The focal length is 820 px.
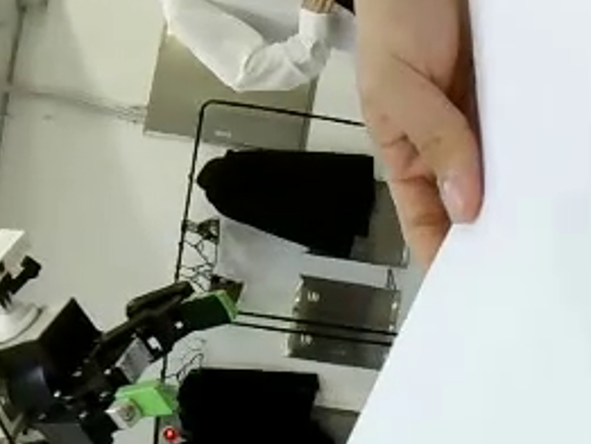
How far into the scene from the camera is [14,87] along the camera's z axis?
14.447ft

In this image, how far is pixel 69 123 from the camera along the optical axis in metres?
4.399

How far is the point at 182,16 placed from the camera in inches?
81.47

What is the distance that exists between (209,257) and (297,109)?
91.2 cm

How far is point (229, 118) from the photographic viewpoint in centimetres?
437.6

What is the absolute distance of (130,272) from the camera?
436.8cm

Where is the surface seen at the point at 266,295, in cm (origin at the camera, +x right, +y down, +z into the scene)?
(-15.9, 39.1, 436.5)

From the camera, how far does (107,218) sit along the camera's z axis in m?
4.379

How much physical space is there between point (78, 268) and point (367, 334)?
5.327 feet

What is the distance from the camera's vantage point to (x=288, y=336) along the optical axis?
14.419 feet

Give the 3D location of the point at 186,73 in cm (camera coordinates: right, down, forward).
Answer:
(-59.4, -81.0, 438.7)

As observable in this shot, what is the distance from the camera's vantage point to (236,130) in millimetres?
4374

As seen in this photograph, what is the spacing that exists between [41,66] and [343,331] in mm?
2240

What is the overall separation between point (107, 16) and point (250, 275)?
1656mm

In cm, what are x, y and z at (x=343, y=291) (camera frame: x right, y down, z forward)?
(25.3, 36.8, 436.1)

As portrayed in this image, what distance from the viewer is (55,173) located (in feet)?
14.393
